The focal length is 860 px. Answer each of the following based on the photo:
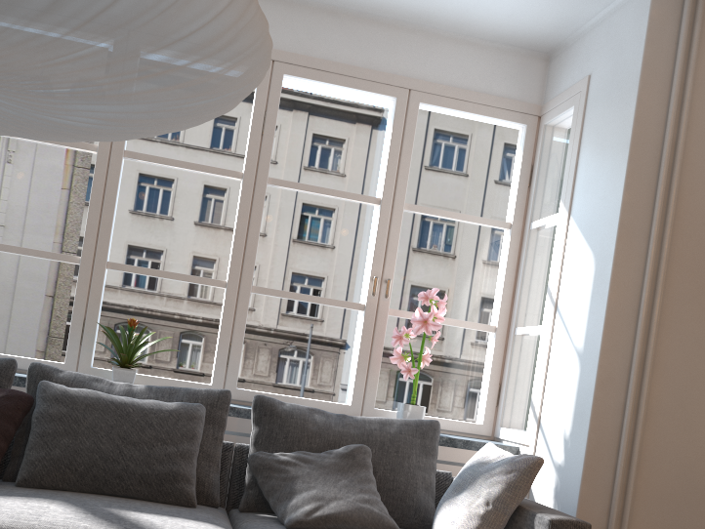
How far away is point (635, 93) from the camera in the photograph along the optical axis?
365 centimetres

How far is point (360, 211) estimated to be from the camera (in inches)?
2294

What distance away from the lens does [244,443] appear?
12.3 ft

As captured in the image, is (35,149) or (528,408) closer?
(528,408)

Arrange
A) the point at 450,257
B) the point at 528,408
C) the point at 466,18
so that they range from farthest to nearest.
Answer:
1. the point at 450,257
2. the point at 528,408
3. the point at 466,18

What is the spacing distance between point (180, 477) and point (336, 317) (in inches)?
2137

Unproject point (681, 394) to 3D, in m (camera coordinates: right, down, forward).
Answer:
(1.33, 0.53, 3.54)

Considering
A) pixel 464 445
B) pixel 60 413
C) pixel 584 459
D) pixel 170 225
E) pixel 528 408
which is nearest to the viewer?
pixel 60 413

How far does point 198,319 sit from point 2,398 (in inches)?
2191

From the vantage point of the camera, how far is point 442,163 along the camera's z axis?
55.6 metres

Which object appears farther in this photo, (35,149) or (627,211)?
(35,149)

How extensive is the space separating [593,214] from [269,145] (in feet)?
5.06

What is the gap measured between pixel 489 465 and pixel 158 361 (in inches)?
2218

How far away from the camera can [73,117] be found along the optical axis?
185cm

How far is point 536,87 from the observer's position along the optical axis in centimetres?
458

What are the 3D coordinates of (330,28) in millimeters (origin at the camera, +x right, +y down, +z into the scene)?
(-111, -1141, 4380)

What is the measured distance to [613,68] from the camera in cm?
388

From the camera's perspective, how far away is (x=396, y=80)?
14.5 feet

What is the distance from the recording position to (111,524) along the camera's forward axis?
2.62 metres

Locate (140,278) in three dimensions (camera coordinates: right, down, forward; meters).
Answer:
(-14.45, 0.94, 58.42)

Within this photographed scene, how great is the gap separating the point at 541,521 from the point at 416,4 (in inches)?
99.2

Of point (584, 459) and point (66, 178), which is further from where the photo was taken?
point (66, 178)

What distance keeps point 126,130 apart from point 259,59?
394 millimetres
